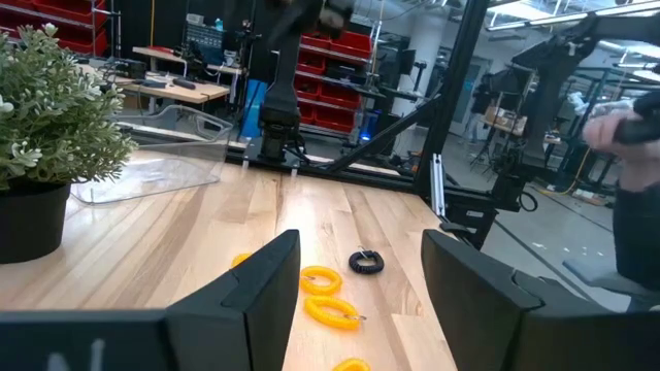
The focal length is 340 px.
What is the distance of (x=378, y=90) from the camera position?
12.223 feet

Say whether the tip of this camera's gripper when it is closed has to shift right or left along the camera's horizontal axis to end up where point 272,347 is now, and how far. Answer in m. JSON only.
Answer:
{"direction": "left", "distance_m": 0.024}

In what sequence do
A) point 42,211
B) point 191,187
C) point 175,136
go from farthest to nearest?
1. point 175,136
2. point 191,187
3. point 42,211

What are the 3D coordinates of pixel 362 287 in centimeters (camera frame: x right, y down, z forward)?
(3.7, 12.4, 41.8)

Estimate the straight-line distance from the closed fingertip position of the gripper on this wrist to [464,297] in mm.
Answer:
38

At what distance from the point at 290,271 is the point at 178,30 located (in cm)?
461.1

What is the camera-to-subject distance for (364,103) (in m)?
3.854

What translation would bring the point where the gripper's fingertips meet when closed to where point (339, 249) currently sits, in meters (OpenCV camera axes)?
(0.000, 0.072, 0.383)

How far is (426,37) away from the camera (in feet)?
13.577

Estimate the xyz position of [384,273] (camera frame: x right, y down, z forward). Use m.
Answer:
(0.070, 0.117, 0.457)

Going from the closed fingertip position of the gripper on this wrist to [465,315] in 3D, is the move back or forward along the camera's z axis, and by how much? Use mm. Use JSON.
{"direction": "back", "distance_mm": 31}

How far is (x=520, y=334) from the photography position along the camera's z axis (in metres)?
0.059

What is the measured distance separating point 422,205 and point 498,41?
15.199 feet

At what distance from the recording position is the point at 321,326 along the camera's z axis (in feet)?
1.116

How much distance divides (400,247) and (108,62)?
7.428 feet

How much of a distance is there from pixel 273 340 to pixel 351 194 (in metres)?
0.651

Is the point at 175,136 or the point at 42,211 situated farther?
the point at 175,136

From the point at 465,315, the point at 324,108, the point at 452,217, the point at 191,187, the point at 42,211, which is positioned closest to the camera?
the point at 465,315

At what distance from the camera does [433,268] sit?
9.5cm

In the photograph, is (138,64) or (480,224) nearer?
(480,224)

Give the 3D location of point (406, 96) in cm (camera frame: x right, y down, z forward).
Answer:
(79.8, -99.1, 359.7)

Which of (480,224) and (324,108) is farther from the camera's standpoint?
(324,108)

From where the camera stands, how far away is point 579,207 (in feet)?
15.426

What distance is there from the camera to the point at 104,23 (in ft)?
11.808

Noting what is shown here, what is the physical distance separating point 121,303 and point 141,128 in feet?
1.931

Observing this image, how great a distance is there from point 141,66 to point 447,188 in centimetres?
200.8

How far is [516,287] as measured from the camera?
66 mm
